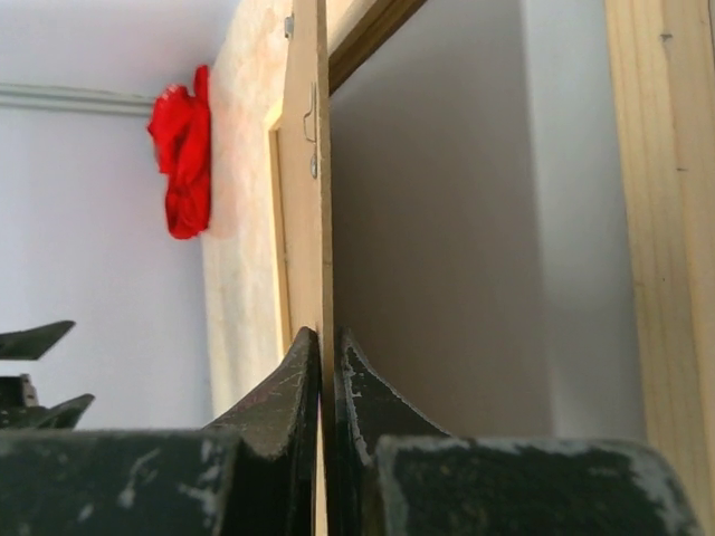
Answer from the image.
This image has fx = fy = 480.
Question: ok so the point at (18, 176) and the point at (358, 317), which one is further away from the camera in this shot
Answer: The point at (18, 176)

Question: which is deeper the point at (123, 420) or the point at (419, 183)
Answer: The point at (123, 420)

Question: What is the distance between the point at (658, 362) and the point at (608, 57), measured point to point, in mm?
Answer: 94 mm

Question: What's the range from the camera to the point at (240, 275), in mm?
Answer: 603 mm

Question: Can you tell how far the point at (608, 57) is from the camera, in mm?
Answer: 151 mm

